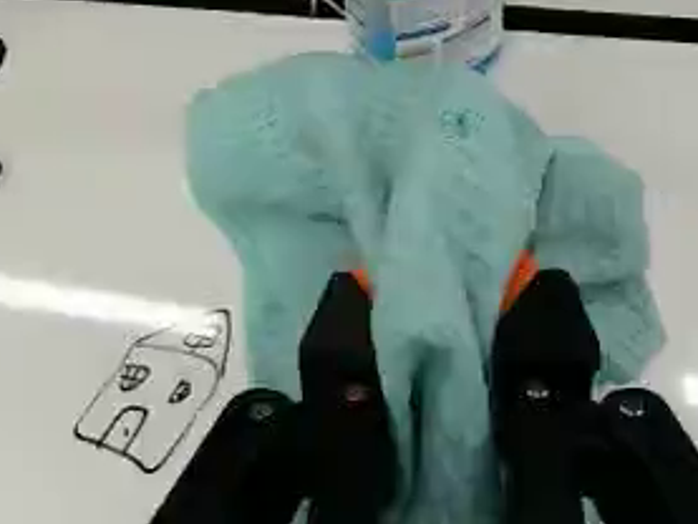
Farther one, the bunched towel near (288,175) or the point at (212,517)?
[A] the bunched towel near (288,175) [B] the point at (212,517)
A
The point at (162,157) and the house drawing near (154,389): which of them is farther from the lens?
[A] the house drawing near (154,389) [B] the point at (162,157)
B
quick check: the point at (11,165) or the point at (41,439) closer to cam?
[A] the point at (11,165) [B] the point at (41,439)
B
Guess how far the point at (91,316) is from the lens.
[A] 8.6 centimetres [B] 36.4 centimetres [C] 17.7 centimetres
B
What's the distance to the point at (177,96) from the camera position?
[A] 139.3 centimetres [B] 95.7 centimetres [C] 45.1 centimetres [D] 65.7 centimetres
C
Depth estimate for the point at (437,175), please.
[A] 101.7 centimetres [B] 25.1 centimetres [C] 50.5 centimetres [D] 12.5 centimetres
D
